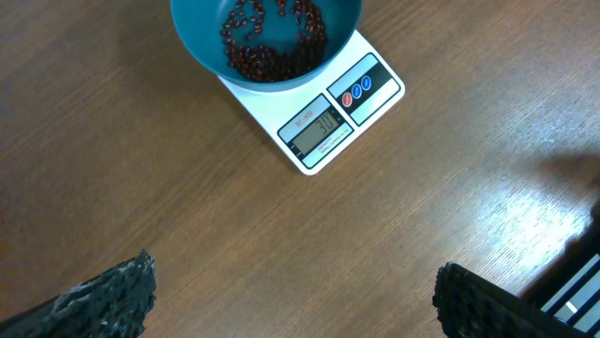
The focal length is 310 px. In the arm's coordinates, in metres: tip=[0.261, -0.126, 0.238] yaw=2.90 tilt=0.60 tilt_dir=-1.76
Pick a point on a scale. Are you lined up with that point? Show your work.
Scale: pixel (315, 116)
Spot straight below the gripper: (305, 230)
Error right in the picture ≈ 0.008 m
Error up in the picture ≈ 0.125 m
Picture right, in the arm's axes = (cos(yaw), sin(yaw)) = (cos(2.90), sin(2.90)) = (-0.971, 0.239)
Picture up, in the arm's axes = (-sin(yaw), cos(yaw)) = (-0.239, -0.971)
Move = error right × picture right + error up × picture up = 0.008 × (-0.971, 0.239) + 0.125 × (-0.239, -0.971) = (-0.038, -0.119) m
Goal = tip + move = (0.261, -0.126) + (-0.038, -0.119) = (0.223, -0.245) m
Length of the move = √((-0.038)² + (-0.119)²) = 0.125 m
Lined up (within 0.02 m)? 0.125 ≥ 0.02, so no
